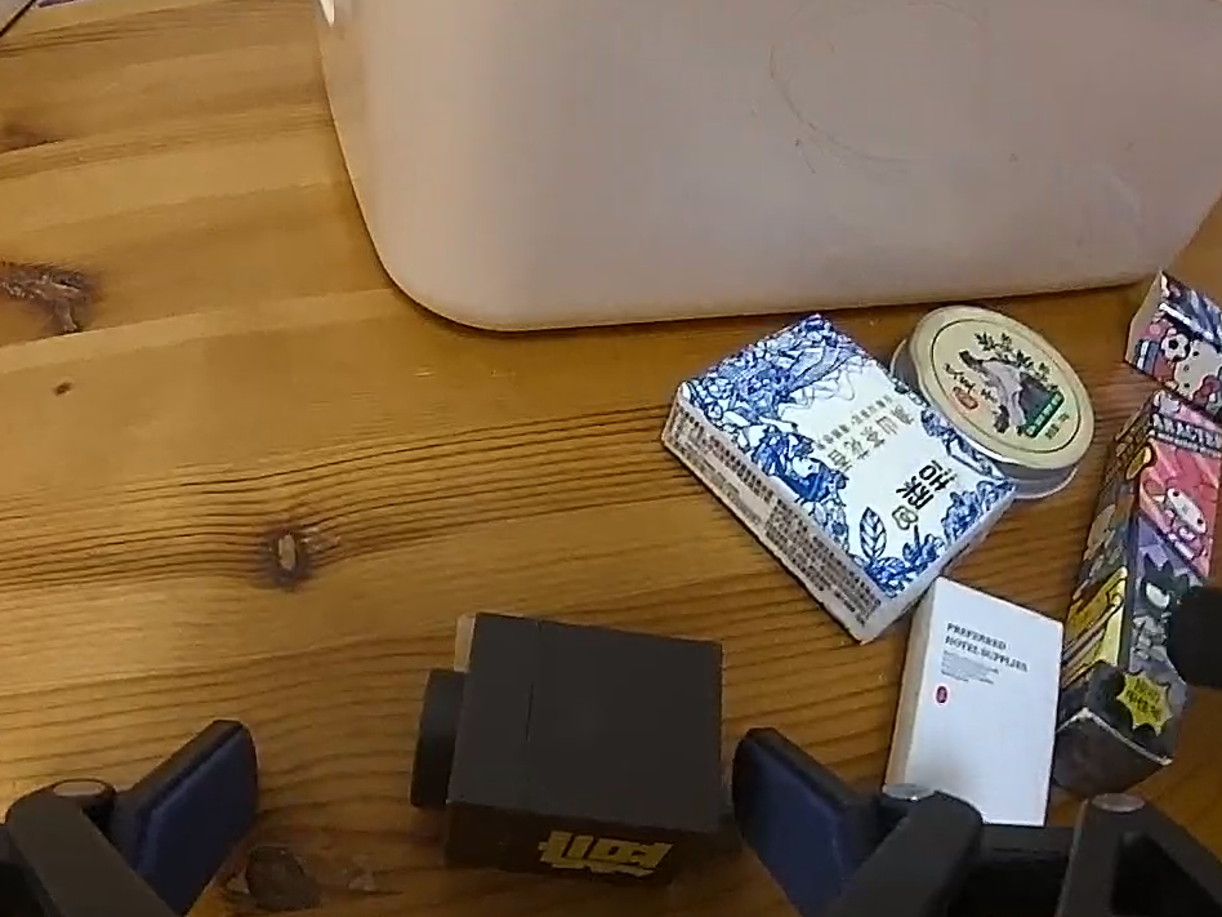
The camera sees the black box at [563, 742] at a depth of 13.3cm.
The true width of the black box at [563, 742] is 4.4cm.
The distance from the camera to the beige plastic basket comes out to 15.2cm.
